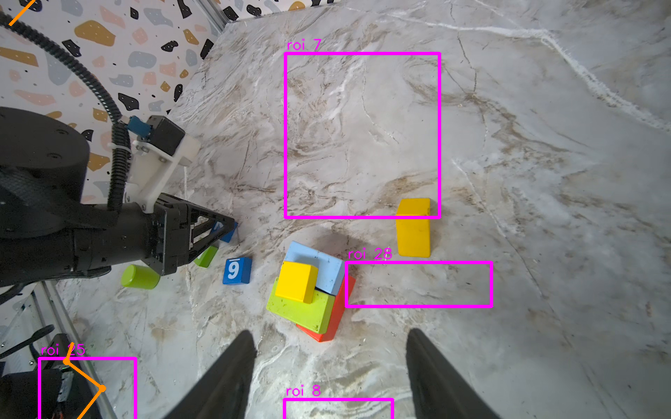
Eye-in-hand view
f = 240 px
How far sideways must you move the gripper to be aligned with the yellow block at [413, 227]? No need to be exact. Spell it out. eight centimetres to the right
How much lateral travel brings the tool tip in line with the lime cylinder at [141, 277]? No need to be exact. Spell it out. twenty-seven centimetres to the left
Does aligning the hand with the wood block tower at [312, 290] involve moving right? no
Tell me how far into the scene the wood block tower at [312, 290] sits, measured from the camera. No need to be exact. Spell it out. twenty centimetres
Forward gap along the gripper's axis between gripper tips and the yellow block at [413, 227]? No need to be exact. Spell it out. twelve centimetres
